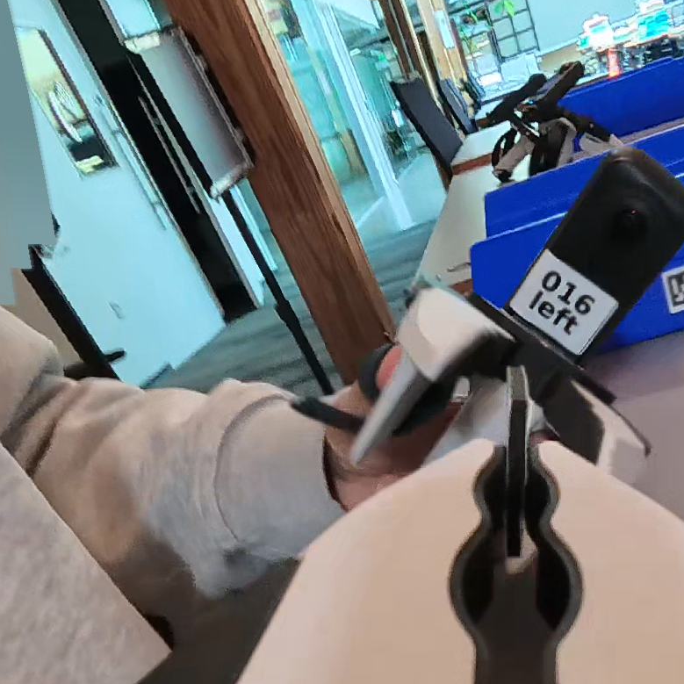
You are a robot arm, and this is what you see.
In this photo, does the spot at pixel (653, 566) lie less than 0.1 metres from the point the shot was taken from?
yes
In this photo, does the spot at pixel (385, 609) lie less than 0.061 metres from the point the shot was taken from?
no
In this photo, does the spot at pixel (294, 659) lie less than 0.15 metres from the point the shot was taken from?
yes
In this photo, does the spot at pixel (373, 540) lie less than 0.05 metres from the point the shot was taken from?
no
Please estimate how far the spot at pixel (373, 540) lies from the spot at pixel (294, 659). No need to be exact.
Approximately 1 inch.
